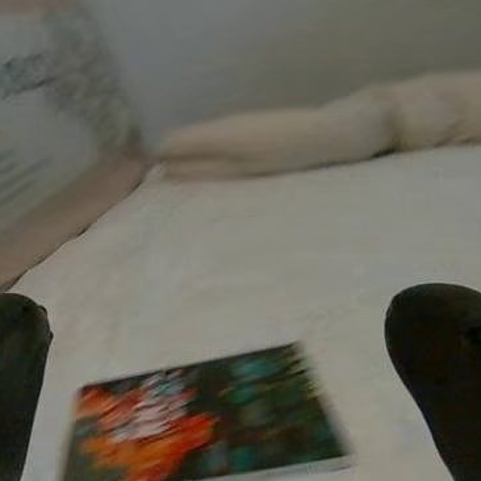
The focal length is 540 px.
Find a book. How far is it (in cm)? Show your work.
Location: (201, 422)
Opposite edges: (68, 443), (322, 399)
Apparent size = √((322 − 68)² + (443 − 399)²) = 258 px
Physical size ≈ 20.0 cm
Depth = focal length × physical size / apparent size = 540 × 20.0 / 258 = 41.9 cm
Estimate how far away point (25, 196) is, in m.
0.919
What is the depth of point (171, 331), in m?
0.567
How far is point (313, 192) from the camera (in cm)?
90.6
